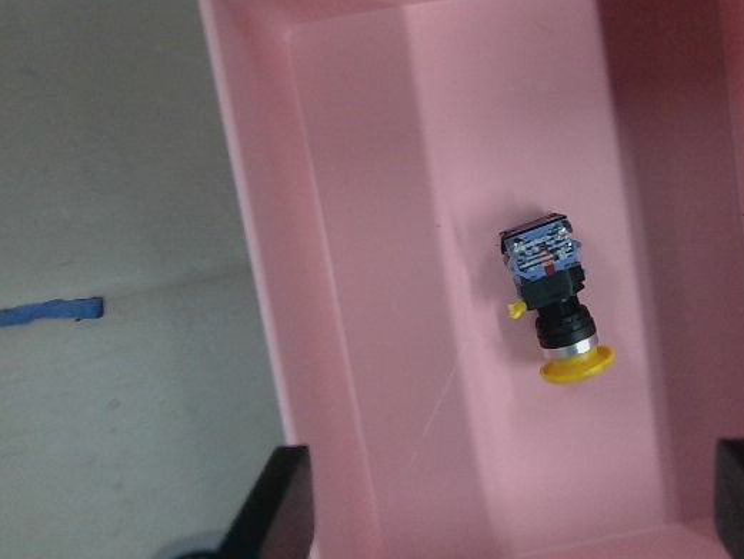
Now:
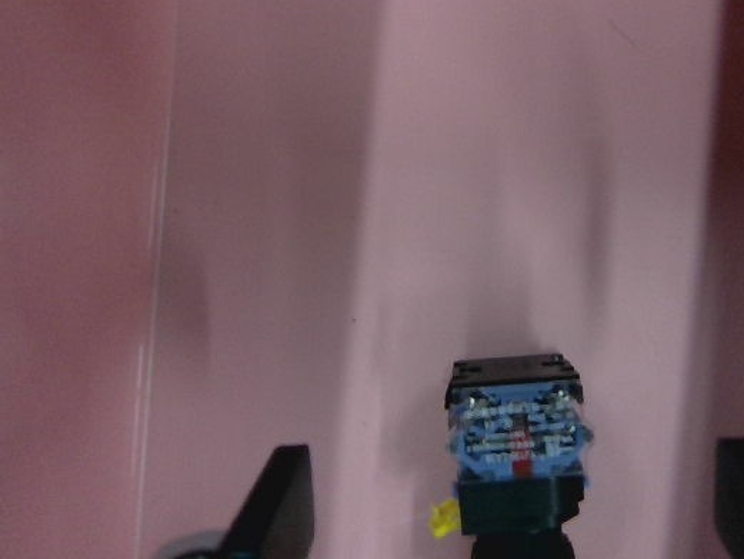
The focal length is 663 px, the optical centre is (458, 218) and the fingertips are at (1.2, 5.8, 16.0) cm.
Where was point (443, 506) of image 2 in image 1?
[514, 305]
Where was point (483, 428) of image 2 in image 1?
[525, 255]
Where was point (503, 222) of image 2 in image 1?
[506, 151]
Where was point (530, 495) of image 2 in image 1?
[557, 281]
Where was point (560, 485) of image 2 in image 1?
[571, 272]
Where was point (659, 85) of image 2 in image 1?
[571, 50]
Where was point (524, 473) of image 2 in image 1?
[551, 271]
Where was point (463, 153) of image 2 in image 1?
[474, 119]
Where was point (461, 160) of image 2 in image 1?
[475, 124]
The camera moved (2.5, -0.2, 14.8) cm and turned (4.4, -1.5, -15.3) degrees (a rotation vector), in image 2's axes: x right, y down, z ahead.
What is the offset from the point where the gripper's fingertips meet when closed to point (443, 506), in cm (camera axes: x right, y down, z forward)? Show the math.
Same point in image 1: (514, 305)
Lens distortion: small
With the camera's turn undone = (514, 305) rotated by (-4.4, 1.5, 15.3) degrees = (500, 371)
Disparity in y = 371 − 506 = -135 px
Pixels from centre = 371 − 218 = 153 px
Depth = (focal length × move down − pixels from centre × move ahead) ÷ disparity = (663 × (-0.2) − 153 × 14.8) ÷ (-135) = (-132.6 − 2264.4) ÷ (-135) = -2397 ÷ (-135) = 17.8 cm
Right of the camera = (x − centre x) × depth ÷ focal length = (443 − 458) × 17.8 ÷ 663 = -0.4 cm
Down from the camera = (y − centre y) × depth ÷ focal length = (506 − 218) × 17.8 ÷ 663 = 7.7 cm
Offset = (right, down, depth) − fingertips = (-0.4, 7.7, 17.8) − (1.2, 5.8, 16.0) = (-1.6, 1.9, 1.8) cm
Would the fingertips close on that exact spot? no
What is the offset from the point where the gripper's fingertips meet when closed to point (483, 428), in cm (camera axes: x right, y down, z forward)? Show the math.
Same point in image 1: (525, 255)
Lens distortion: small
With the camera's turn undone = (525, 255) rotated by (-4.4, 1.5, 15.3) degrees = (524, 325)
Disparity in y = 325 − 428 = -103 px
Pixels from centre = 325 − 218 = 107 px
Depth = (focal length × move down − pixels from centre × move ahead) ÷ disparity = (663 × (-0.2) − 107 × 14.8) ÷ (-103) = (-132.6 − 1583.6) ÷ (-103) = -1716.2 ÷ (-103) = 16.7 cm
Right of the camera = (x − centre x) × depth ÷ focal length = (483 − 458) × 16.7 ÷ 663 = 0.6 cm
Down from the camera = (y − centre y) × depth ÷ focal length = (428 − 218) × 16.7 ÷ 663 = 5.3 cm
Offset = (right, down, depth) − fingertips = (0.6, 5.3, 16.7) − (1.2, 5.8, 16.0) = (-0.6, -0.5, 0.7) cm
Would the fingertips close on that exact spot? maybe
